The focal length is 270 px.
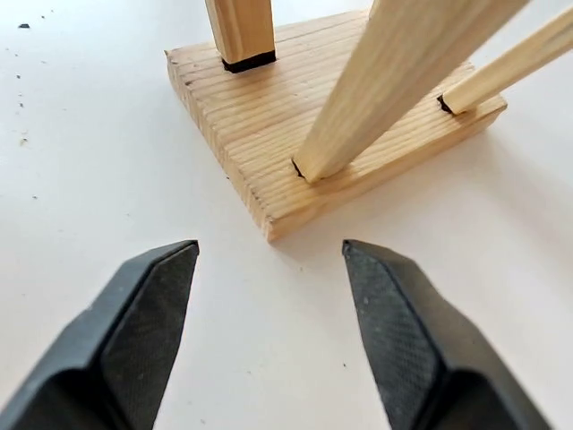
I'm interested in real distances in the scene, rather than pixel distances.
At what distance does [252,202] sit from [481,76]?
16.5 cm

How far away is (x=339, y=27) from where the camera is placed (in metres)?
0.211

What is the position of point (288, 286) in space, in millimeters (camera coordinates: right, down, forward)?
(4, 32, 154)

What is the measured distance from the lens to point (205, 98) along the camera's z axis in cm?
16.5

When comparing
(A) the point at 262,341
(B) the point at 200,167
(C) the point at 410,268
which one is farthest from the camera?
(B) the point at 200,167

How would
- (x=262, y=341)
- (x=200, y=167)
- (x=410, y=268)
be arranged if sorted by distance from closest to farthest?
(x=410, y=268) < (x=262, y=341) < (x=200, y=167)

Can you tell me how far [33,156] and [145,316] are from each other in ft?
0.532

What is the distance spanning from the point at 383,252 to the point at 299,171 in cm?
8.7

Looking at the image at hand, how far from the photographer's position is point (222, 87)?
17.0 centimetres

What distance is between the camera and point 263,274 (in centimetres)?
15.4

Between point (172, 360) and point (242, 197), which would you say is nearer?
point (172, 360)

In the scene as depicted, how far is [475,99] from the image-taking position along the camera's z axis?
0.593 ft

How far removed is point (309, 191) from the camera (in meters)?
0.150

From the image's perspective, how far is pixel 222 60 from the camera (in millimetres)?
177

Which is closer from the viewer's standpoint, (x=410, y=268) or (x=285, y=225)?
(x=410, y=268)

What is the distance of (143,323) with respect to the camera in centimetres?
6.3

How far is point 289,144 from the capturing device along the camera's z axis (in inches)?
6.36

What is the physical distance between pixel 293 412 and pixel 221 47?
0.204m

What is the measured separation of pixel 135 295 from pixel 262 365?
0.090 meters

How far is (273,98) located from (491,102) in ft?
0.558

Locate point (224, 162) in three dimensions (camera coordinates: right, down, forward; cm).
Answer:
(-3.6, -4.2, 16.9)

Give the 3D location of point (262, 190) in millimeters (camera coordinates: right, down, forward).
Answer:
(-10, -21, 146)

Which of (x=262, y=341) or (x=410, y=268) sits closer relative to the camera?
(x=410, y=268)
